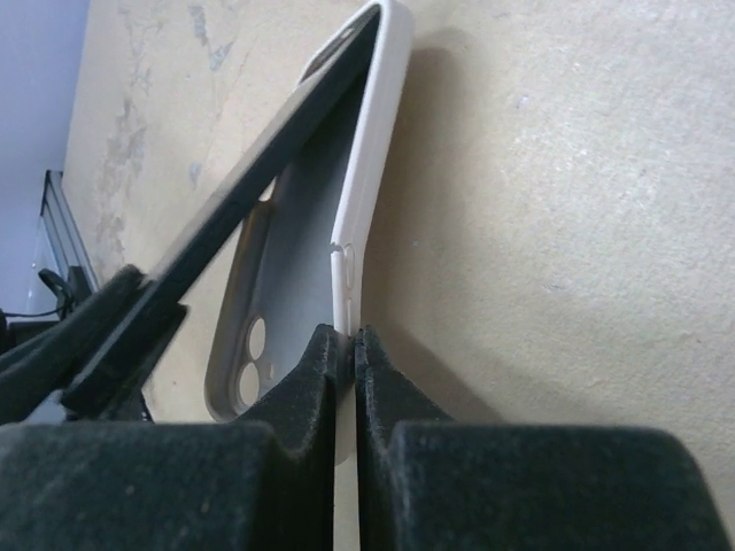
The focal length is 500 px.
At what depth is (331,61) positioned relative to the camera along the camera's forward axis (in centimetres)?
16.0

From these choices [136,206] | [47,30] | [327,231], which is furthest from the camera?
[47,30]

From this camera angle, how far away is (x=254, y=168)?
5.53 inches

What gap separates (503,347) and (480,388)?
16 millimetres

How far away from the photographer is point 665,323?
0.389ft

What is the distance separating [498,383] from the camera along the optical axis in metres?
0.151

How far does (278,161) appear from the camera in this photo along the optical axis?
147 mm

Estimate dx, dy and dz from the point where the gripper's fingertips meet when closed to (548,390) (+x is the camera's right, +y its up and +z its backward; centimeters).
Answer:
(5.6, -1.4, 1.0)

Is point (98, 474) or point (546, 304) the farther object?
point (546, 304)

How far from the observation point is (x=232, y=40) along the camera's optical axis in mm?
276

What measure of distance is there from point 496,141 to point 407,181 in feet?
0.121

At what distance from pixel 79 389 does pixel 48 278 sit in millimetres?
430

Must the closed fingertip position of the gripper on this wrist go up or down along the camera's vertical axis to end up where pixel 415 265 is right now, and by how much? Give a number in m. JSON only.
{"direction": "up", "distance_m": 0.021}

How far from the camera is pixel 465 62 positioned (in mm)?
161

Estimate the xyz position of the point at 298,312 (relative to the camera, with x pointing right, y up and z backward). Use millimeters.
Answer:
(-25, -13, -176)

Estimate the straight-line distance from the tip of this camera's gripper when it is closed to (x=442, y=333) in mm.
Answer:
35

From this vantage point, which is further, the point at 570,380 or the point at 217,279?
the point at 217,279

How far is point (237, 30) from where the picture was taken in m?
0.273

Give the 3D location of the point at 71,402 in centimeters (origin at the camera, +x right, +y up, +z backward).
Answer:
(-7.7, -3.3, -12.5)

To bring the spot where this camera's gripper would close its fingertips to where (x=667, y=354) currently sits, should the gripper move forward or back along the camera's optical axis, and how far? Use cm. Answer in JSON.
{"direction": "back", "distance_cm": 3.1}

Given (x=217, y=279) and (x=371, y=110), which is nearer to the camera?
(x=371, y=110)

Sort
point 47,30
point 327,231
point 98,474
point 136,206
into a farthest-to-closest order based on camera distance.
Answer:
point 47,30 > point 136,206 > point 327,231 > point 98,474

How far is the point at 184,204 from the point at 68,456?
0.310 meters

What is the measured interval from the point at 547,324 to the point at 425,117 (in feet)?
0.267

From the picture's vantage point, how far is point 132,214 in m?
0.393

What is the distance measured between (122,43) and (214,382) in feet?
1.164

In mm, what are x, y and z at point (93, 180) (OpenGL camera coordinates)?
(-268, 93, -478)
